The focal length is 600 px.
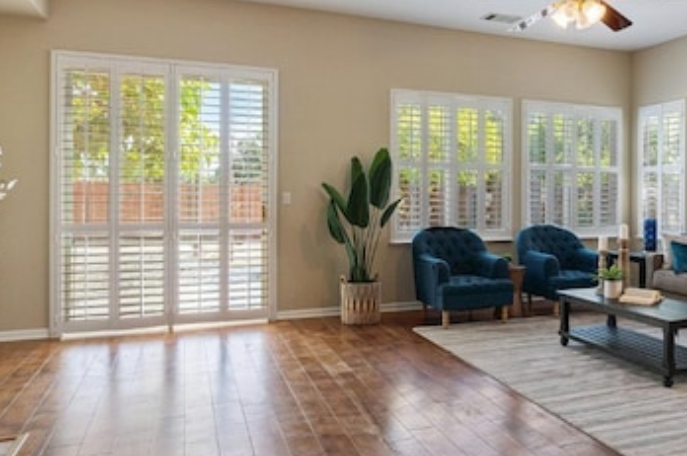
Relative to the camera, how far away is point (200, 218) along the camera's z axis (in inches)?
232

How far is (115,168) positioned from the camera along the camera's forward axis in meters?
5.71

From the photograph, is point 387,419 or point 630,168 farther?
point 630,168

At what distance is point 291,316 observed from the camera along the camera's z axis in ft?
20.2

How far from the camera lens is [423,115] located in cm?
652

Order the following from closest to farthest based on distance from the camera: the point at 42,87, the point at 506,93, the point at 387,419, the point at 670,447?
the point at 670,447 < the point at 387,419 < the point at 42,87 < the point at 506,93

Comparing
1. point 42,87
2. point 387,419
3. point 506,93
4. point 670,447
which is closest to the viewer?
point 670,447

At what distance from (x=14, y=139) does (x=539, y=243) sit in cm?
507

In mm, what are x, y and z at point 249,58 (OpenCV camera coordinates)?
(-870, -1645, 5986)

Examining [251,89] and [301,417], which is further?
[251,89]

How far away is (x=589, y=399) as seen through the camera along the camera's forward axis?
11.5 feet

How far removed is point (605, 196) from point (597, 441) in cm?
494

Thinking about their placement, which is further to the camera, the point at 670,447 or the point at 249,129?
the point at 249,129

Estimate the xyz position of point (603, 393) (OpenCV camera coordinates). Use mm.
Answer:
(1615, 1031, 3586)

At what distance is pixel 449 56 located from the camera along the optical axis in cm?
657

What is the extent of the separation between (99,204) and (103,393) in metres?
2.15

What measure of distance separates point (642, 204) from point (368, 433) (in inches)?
215

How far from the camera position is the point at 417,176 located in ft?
21.4

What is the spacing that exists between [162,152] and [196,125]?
15.4 inches

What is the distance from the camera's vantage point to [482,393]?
3743 mm

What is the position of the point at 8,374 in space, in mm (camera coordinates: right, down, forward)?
(-2267, 1002, 4610)

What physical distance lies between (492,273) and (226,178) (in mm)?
2738

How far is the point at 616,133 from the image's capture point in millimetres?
7232
